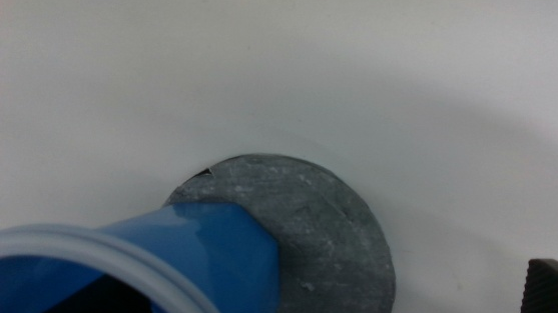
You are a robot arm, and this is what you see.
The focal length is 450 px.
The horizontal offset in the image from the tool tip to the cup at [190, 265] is 1.7 inches to the left.
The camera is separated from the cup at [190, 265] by 4.9 inches.
